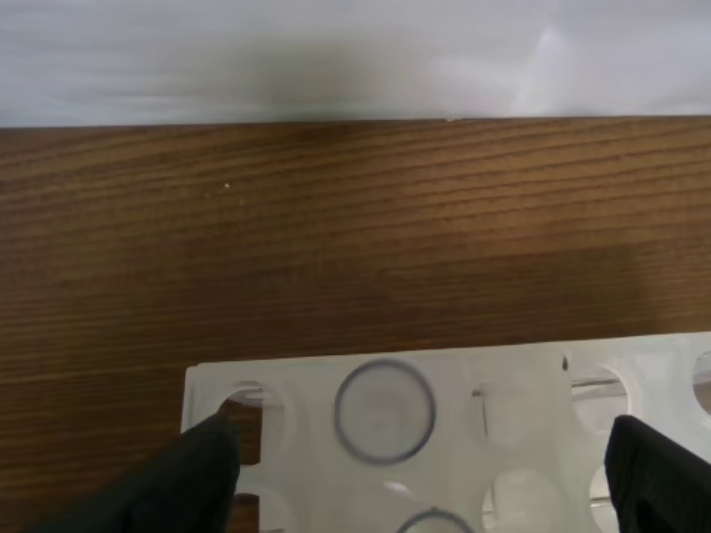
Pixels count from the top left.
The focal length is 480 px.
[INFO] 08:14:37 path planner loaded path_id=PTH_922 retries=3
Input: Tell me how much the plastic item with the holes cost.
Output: I can't tell its price from the photo.
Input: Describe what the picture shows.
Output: A pale plastic rack with round holes sits on a brown wood-grain surface between two dark gripper fingers, with a shiny whitish material along the top edge.
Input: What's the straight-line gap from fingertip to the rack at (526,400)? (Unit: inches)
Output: Looks like 1.4 in.
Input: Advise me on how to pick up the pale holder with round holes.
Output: Grip it gently by its outer edges and keep it level so that anything sitting in the holes stays in place.
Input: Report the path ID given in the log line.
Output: PTH_922
